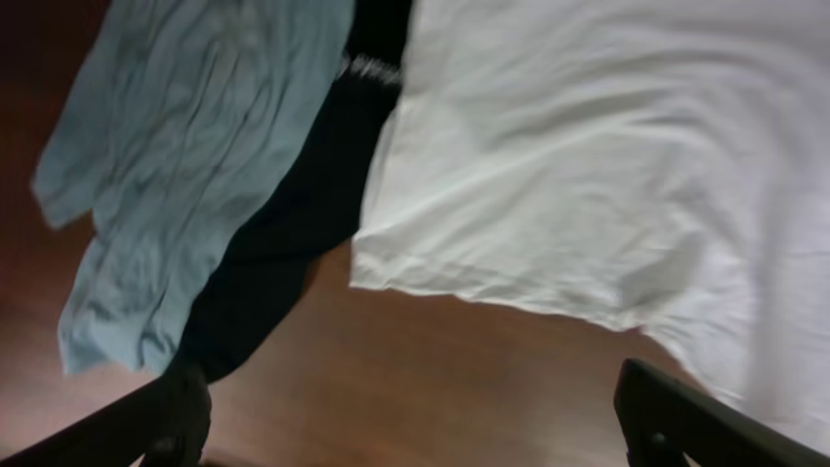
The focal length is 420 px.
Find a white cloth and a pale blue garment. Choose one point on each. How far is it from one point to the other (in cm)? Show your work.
White cloth: at (598, 190), depth ≈ 37.7 cm
Pale blue garment: at (205, 75), depth ≈ 37.0 cm
Difference in the image plane ≈ 36.5 cm
Depth difference = 37.7 - 37.0 = 0.7 cm
Total distance = √(difference in the image plane² + depth difference²) = √(36.5² + 0.7²) = 36.5 cm
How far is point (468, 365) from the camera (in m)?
0.402
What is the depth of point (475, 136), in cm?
36.8
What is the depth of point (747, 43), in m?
0.356
